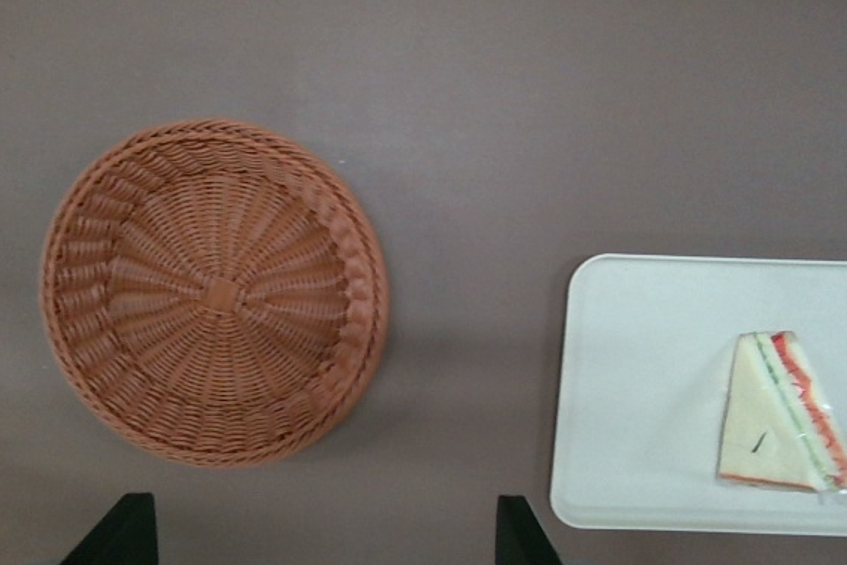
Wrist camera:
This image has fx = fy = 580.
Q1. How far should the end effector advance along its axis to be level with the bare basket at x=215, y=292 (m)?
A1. 0.362

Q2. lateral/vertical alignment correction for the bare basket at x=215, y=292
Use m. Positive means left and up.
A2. (+0.128, +0.014)

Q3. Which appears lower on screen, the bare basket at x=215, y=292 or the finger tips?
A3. the finger tips

